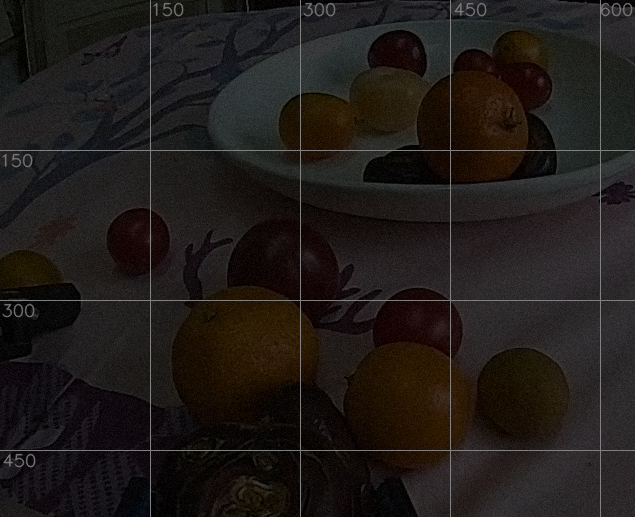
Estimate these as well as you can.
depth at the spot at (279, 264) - 20.7 cm
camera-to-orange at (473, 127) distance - 20.8 cm
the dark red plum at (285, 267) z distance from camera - 20.7 cm
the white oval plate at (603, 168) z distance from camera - 22.0 cm
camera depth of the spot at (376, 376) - 16.1 cm
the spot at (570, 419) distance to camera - 17.2 cm
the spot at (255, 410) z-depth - 16.8 cm
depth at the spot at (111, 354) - 22.9 cm
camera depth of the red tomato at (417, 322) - 18.6 cm
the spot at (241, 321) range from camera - 17.5 cm
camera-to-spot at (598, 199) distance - 26.3 cm
